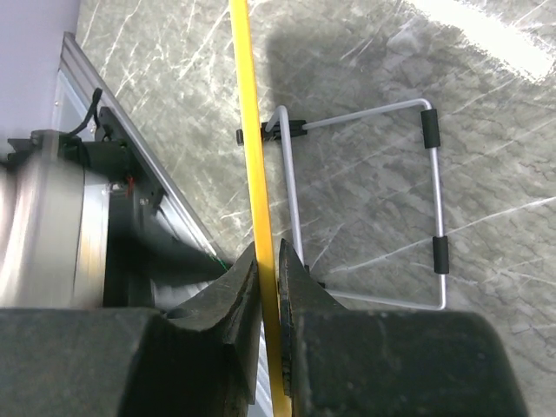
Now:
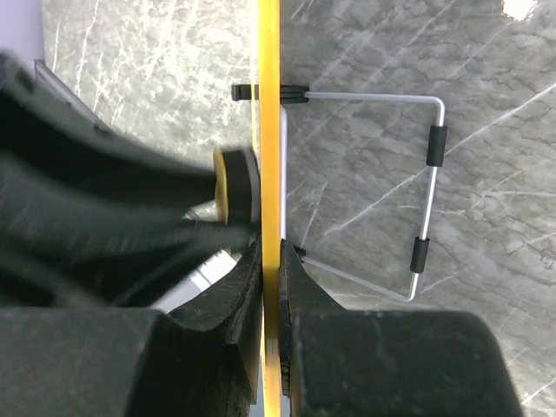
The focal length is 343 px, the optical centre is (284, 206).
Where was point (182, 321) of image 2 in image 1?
on the gripper
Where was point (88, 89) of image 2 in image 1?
[114, 74]
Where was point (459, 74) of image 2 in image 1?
[498, 152]
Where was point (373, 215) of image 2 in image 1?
[385, 265]
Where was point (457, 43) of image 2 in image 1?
[502, 124]
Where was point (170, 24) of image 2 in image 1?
[215, 33]
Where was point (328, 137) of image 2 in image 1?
[354, 181]
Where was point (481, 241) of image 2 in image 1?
[488, 315]
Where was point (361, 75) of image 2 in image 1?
[400, 130]
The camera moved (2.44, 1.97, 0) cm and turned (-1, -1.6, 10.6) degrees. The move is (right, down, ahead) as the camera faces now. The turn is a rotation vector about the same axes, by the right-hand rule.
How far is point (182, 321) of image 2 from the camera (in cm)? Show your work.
Same point in image 1: it moves with the camera, so can't triangulate
Depth by eye ≈ 6.8 cm
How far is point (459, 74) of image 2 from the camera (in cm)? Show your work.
Same point in image 1: (498, 152)
Lens distortion: small
Corrected for the turn = (498, 152) rotated by (1, 1.6, -10.6) degrees = (498, 105)
Shift in x = 498 − 459 = 39 px
Pixels from centre = 498 − 284 = 214 px
Depth = (focal length × move right − pixels from centre × move ahead) ÷ shift = (343 × 2.44 − 214 × 0) ÷ 39 = (836.92 − 0) ÷ 39 = 836.92 ÷ 39 = 21.5 cm
